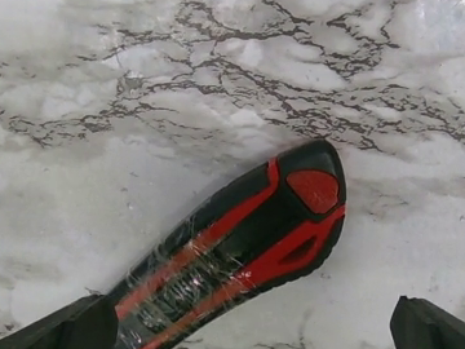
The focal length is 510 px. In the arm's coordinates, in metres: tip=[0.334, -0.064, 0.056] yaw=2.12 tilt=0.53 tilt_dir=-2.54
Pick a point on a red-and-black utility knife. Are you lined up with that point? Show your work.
Red-and-black utility knife: pixel (268, 229)
Going straight down, the gripper lands at: (259, 275)
Error right in the image ~ 0.003 m
Error up in the image ~ 0.017 m
Image right, in the arm's axes = (cos(yaw), sin(yaw)) = (cos(2.12), sin(2.12)) = (-0.522, 0.853)
Image up, in the arm's axes = (-sin(yaw), cos(yaw)) = (-0.853, -0.522)
Move = error right * image right + error up * image up = 0.003 * (-0.522, 0.853) + 0.017 * (-0.853, -0.522) = (-0.016, -0.006) m
New position = tip + move = (0.334, -0.064) + (-0.016, -0.006) = (0.318, -0.070) m
Distance to move = sqrt((-0.016)**2 + (-0.006)**2) = 0.017 m
Lined up (within 0.02 m)? 0.017 < 0.02, so yes
